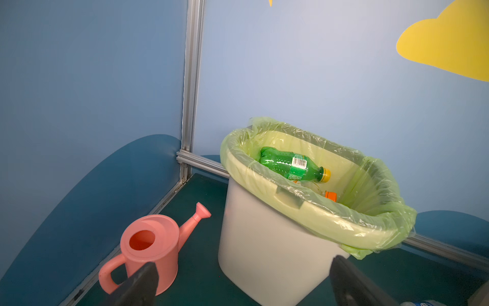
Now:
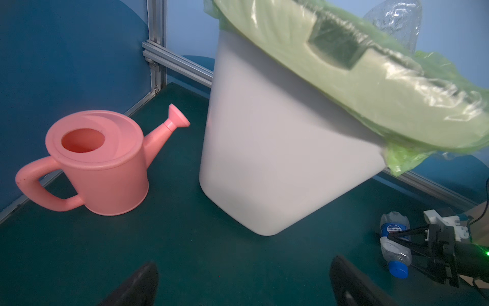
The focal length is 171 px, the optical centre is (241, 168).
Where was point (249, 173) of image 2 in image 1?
[257, 257]
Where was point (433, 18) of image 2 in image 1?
[382, 121]
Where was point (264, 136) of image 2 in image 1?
[263, 232]
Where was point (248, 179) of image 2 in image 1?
[256, 262]
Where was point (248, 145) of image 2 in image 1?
[254, 237]
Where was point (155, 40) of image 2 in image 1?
[185, 148]
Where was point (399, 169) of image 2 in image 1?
[358, 255]
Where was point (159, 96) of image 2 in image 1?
[186, 186]
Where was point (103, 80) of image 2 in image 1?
[150, 183]
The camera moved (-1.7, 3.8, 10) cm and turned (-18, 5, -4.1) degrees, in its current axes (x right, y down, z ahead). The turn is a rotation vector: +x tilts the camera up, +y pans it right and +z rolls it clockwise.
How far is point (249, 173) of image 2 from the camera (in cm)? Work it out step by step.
In image 1: (257, 257)
Lens distortion: small, but non-square pixels can throw off triangulation
Estimated depth ≈ 22.5 cm
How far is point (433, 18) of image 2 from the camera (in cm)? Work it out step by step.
In image 1: (382, 121)
Lens distortion: small, but non-square pixels can throw off triangulation
Estimated depth ≈ 32.7 cm
